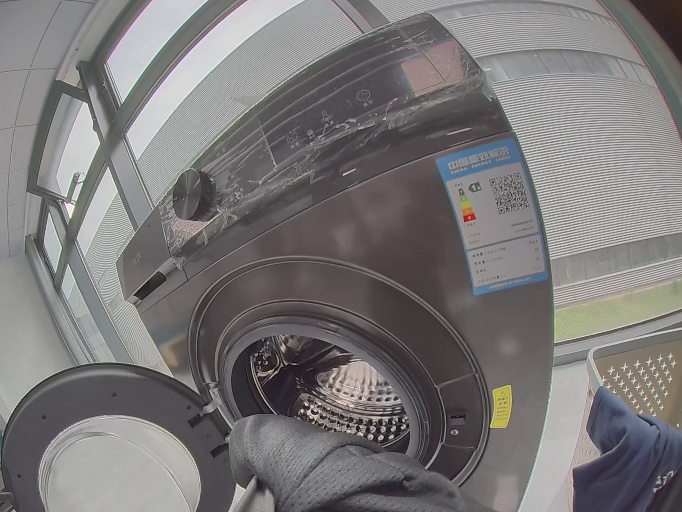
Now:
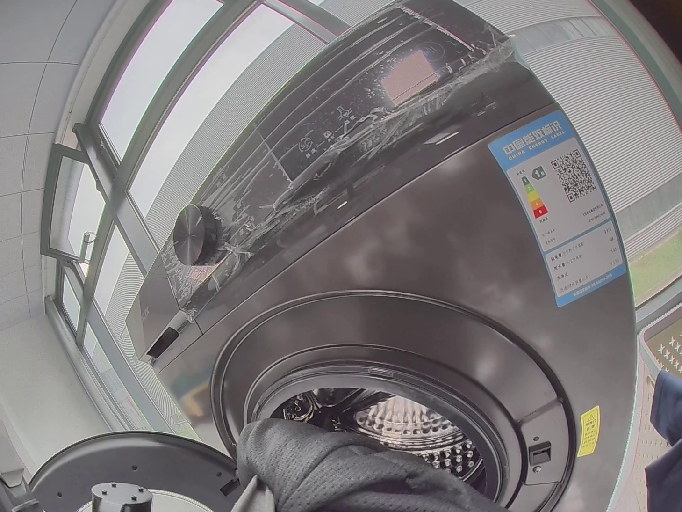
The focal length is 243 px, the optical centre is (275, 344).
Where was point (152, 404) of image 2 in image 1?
[126, 352]
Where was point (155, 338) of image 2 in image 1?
[144, 280]
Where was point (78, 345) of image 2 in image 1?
[55, 288]
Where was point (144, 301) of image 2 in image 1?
[137, 247]
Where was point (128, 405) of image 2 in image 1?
[102, 351]
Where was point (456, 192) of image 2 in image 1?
[403, 193]
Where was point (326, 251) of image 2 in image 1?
[296, 224]
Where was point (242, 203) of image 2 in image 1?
[235, 175]
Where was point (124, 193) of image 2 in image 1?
[121, 135]
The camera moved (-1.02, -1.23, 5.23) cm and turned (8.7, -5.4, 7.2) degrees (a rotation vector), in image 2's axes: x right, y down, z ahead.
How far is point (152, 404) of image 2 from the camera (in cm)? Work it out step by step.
Match in image 1: (126, 352)
Lens distortion: too large to triangulate
Estimated depth ≈ 245.4 cm
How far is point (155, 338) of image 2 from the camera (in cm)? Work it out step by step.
Match in image 1: (144, 280)
Lens distortion: too large to triangulate
Estimated depth ≈ 33.9 cm
